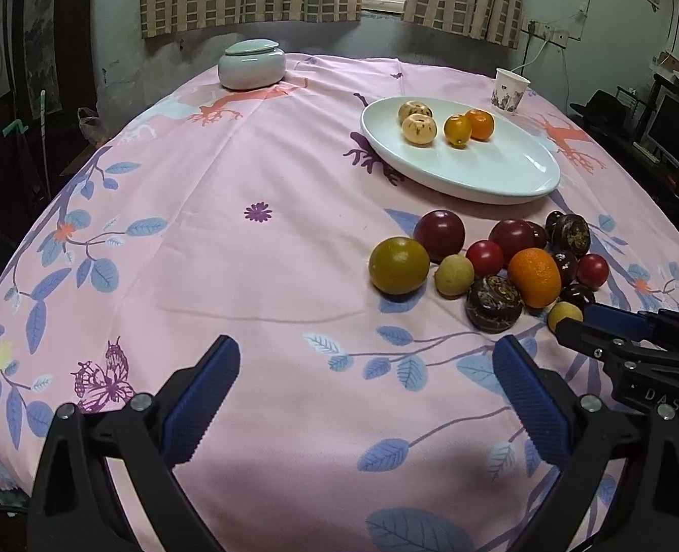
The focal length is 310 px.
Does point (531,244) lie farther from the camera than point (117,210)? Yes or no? no
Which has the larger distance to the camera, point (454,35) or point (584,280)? I think point (454,35).
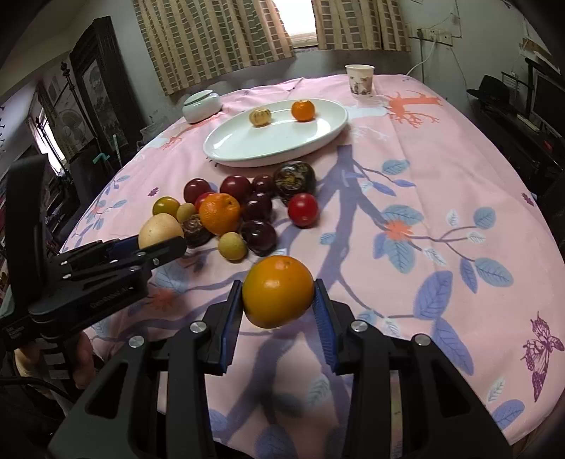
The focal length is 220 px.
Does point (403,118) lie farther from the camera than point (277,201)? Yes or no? yes
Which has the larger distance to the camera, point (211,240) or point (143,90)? I think point (143,90).
